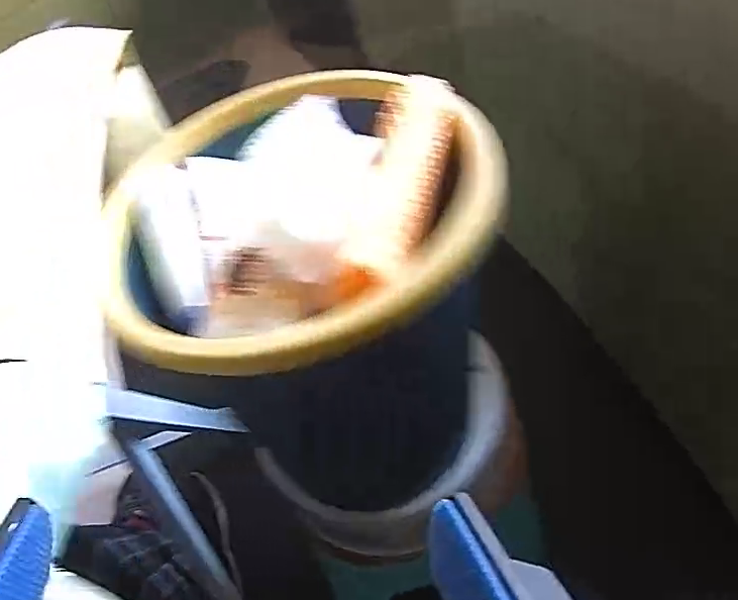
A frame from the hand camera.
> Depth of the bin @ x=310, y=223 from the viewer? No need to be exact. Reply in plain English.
It's 278 mm away.
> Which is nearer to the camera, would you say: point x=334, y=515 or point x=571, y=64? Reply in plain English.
It's point x=334, y=515.
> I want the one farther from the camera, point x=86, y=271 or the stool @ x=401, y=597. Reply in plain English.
The stool @ x=401, y=597, I'd say.
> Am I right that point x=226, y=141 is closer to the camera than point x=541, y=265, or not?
yes
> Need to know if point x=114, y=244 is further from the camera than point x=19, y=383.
yes
